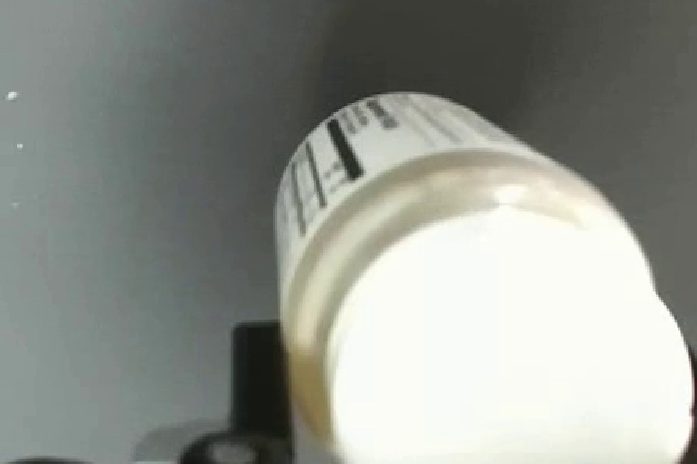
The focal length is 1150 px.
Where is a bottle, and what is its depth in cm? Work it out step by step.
Location: (480, 330)
Edges: (323, 441), (618, 214)
Size in the image = sqrt((618 - 323)**2 + (441 - 214)**2) = 372 px
True size ~ 4.7 cm
Depth = focal length * true size / size in the image = 1150 * 4.7 / 372 = 14.5 cm
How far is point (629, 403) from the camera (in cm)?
13.5
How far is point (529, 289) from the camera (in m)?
0.133
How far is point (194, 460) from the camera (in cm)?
12.4
